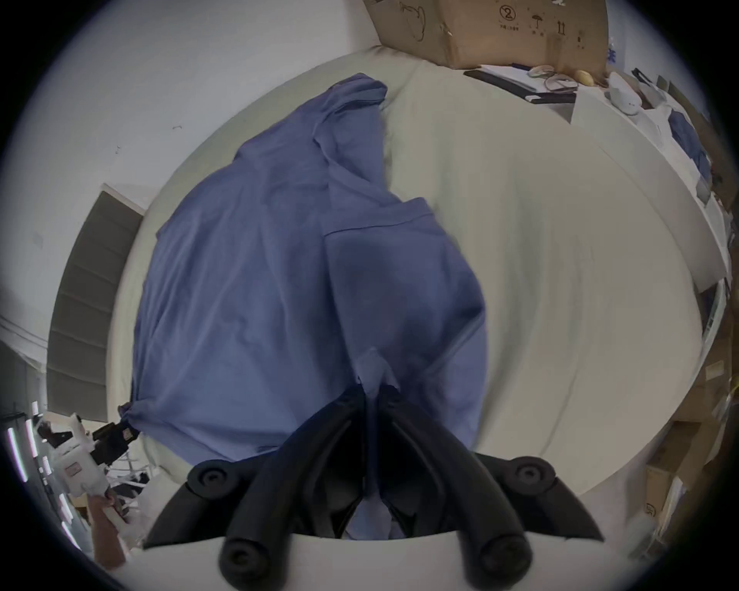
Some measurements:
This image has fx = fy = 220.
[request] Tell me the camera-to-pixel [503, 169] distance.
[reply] Approx. 14.7 cm
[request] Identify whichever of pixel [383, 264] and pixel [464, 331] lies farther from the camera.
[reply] Pixel [383, 264]
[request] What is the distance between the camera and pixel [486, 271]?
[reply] Approx. 12.9 cm
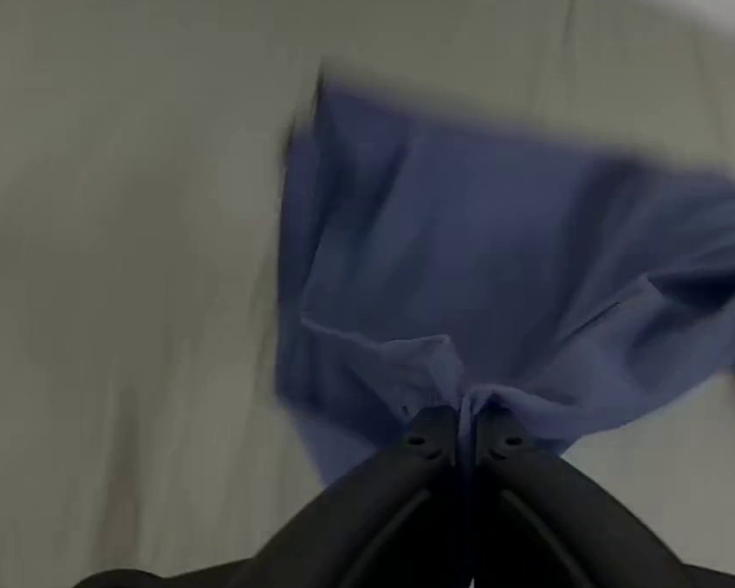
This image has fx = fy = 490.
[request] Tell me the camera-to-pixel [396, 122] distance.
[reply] Approx. 29.7 cm
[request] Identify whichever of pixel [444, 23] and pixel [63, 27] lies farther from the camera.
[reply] Pixel [444, 23]
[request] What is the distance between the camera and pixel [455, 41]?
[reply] Approx. 36.5 cm
